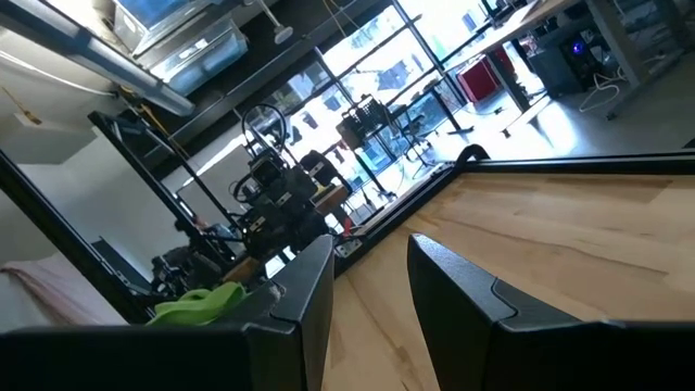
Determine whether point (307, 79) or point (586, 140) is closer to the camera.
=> point (586, 140)
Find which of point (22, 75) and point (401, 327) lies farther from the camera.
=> point (22, 75)
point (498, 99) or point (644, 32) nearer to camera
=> point (644, 32)
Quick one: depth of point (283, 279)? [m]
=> 0.07 m
